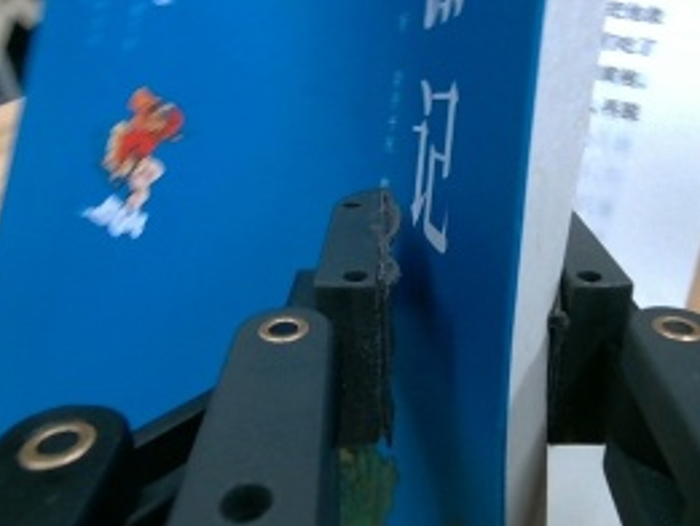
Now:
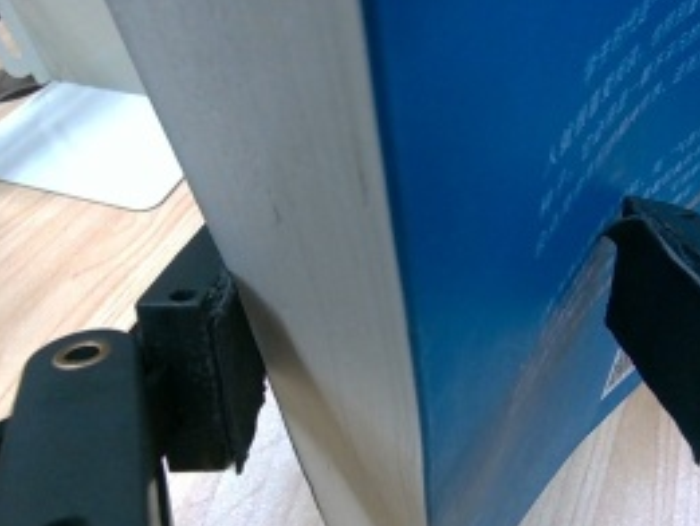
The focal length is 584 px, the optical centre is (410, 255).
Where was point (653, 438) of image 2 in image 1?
hidden
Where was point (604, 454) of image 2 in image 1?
hidden
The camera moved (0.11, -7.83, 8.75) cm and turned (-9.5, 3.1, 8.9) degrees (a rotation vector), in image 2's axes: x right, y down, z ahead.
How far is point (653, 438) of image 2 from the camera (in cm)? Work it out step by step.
Match in image 1: hidden, so can't triangulate
Depth by eye ≈ 18.9 cm
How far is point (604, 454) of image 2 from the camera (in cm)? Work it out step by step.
Match in image 1: hidden, so can't triangulate
Depth by eye ≈ 18.6 cm
